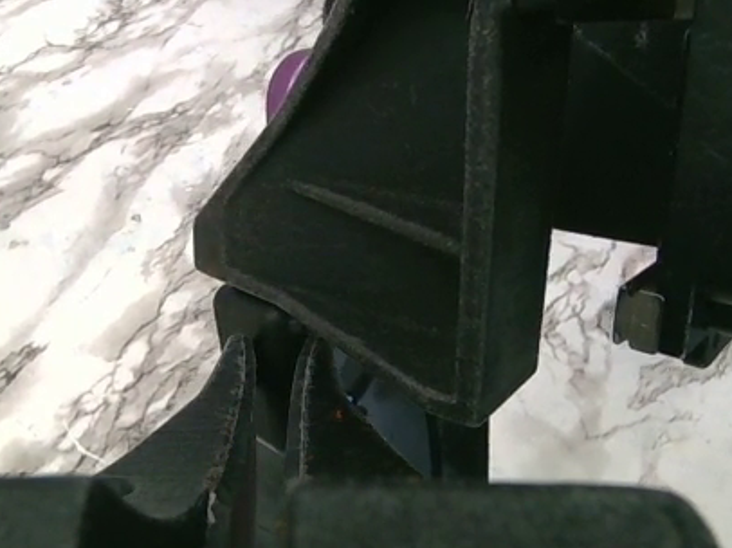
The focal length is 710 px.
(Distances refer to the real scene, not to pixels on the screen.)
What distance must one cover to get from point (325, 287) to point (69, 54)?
1.686 ft

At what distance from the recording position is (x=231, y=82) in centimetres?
53.3

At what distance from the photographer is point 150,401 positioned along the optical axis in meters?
0.397

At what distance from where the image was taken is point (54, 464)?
0.375m

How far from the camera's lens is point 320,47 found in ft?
0.348

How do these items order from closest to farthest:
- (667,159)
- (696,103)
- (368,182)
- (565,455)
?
1. (696,103)
2. (368,182)
3. (667,159)
4. (565,455)

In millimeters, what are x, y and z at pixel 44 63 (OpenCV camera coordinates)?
(-257, -168, 543)

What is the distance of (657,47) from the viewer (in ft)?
0.514

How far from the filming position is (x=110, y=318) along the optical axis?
424mm

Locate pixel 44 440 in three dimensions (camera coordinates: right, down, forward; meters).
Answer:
(-0.180, 0.093, 0.383)

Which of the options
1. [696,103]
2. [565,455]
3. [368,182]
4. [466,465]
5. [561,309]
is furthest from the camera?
[561,309]

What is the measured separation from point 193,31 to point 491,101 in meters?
0.539

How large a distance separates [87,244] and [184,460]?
1.332ft

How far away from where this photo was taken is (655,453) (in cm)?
38.9

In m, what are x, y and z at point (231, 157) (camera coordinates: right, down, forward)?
(-0.095, -0.082, 0.493)

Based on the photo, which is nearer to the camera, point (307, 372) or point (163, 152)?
point (307, 372)

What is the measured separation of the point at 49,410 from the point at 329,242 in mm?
331

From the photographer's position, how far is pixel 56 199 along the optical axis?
18.58 inches

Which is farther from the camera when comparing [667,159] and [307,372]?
[667,159]

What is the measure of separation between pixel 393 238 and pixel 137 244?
1.225 feet

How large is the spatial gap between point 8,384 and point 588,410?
33.3cm

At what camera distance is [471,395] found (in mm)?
94

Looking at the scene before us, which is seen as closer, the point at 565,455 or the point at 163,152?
the point at 565,455
